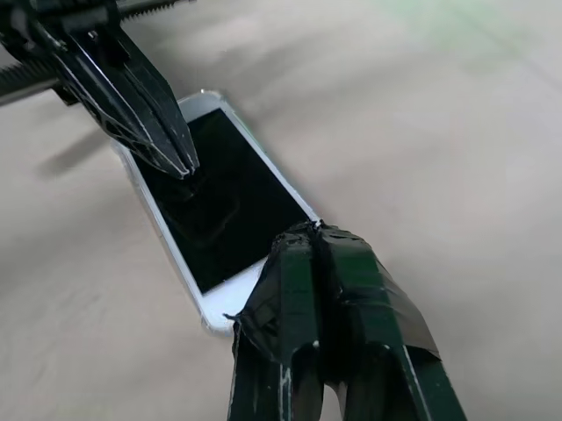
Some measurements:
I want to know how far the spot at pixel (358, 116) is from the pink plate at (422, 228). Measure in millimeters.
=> I don't see a pink plate.
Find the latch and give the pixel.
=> The camera can't see the latch from here.
Can the camera see the phone right now? (Y/N)
=> Y.
